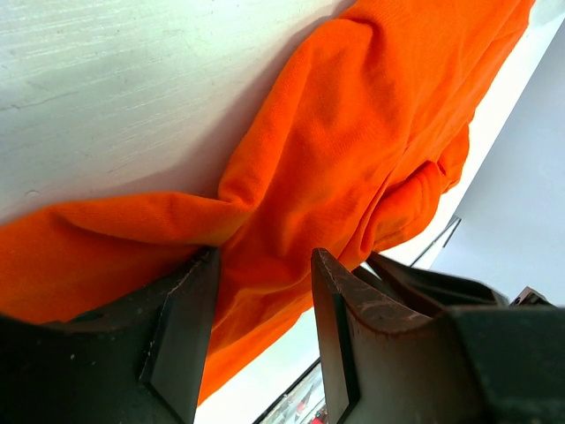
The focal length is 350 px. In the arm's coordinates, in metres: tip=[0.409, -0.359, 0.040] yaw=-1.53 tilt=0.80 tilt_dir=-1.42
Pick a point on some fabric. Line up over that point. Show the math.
Fabric: pixel (344, 163)
Going straight down, the gripper lands at: (263, 254)
Gap right in the picture ≈ 0.042 m
Gap up in the picture ≈ 0.029 m
Picture right, in the arm's axes = (cos(yaw), sin(yaw)) = (cos(-1.53), sin(-1.53)) = (0.041, -0.999)
Picture up, in the arm's axes = (-sin(yaw), cos(yaw)) = (0.999, 0.041)
Move = gap right × picture right + gap up × picture up = 0.042 × (0.041, -0.999) + 0.029 × (0.999, 0.041) = (0.031, -0.041) m
Target = tip + move = (0.409, -0.359) + (0.031, -0.041) = (0.440, -0.400) m
Distance to move = √(0.031² + (-0.041)²) = 0.051 m
Lined up already (within 0.02 m)? 0.051 ≥ 0.02, so no
